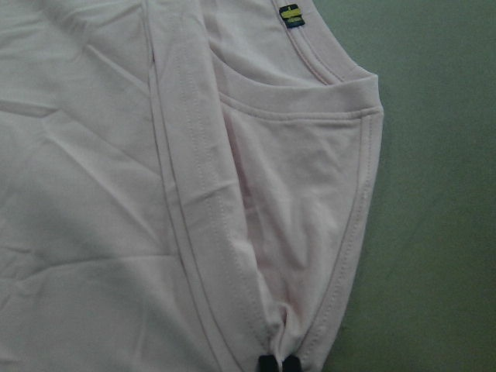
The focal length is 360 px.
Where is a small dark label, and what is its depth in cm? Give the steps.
Position in the image: (291, 15)
Edge pixels: (282, 19), (300, 13)
Size in the image = sqrt((300 - 282)**2 + (19 - 13)**2) = 19 px
True size ~ 1.2 cm
Depth = focal length * true size / size in the image = 360 * 1.2 / 19 = 22.7 cm
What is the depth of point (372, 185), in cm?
18.1
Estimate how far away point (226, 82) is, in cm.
20.6
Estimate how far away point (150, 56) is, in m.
0.211
